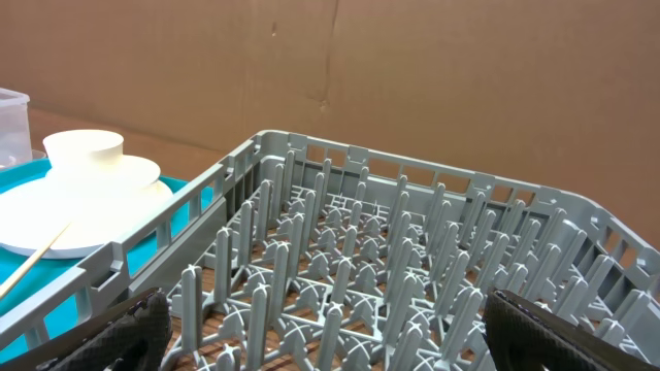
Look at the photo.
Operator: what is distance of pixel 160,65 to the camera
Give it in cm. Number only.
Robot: 63.1
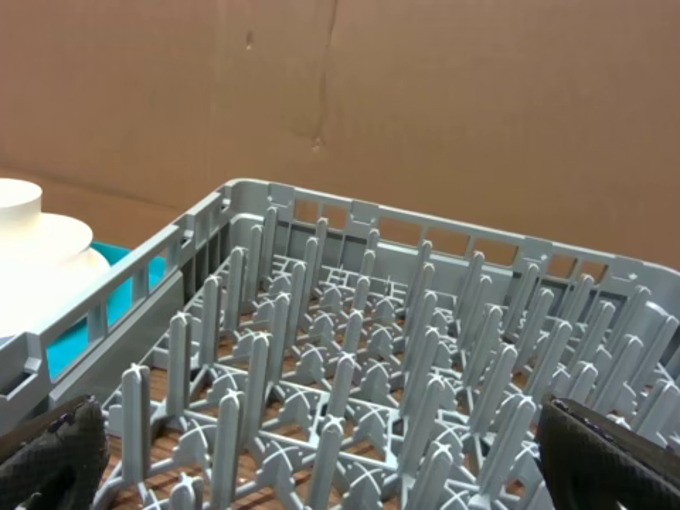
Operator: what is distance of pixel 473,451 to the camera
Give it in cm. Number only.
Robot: 31.9
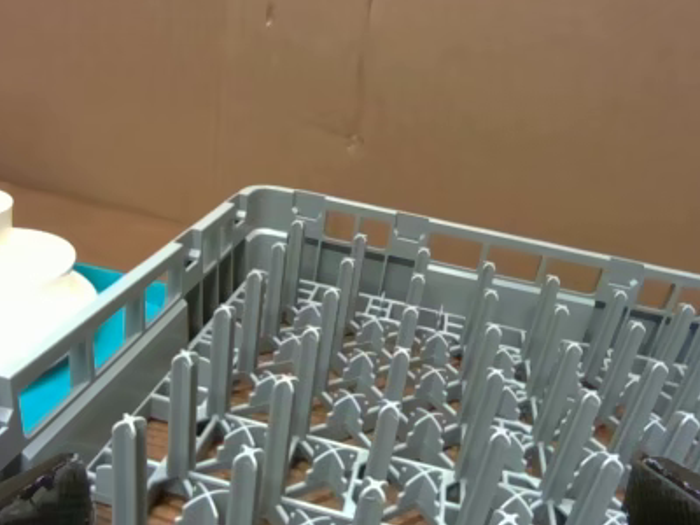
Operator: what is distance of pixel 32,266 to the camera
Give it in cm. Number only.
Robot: 40.5
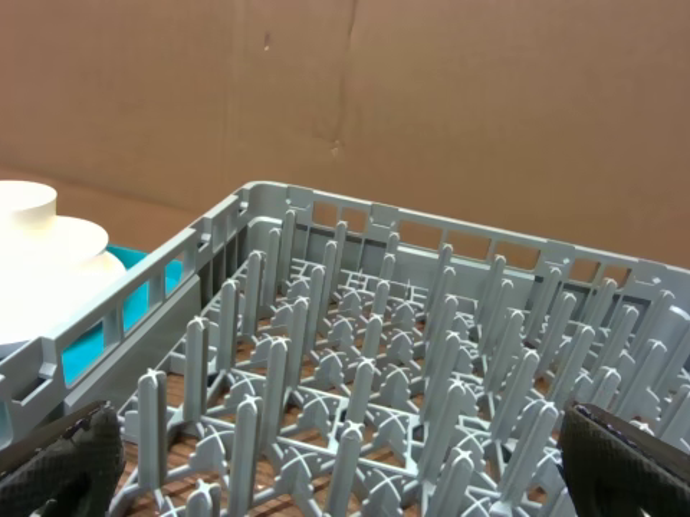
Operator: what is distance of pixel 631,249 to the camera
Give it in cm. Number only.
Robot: 54.0
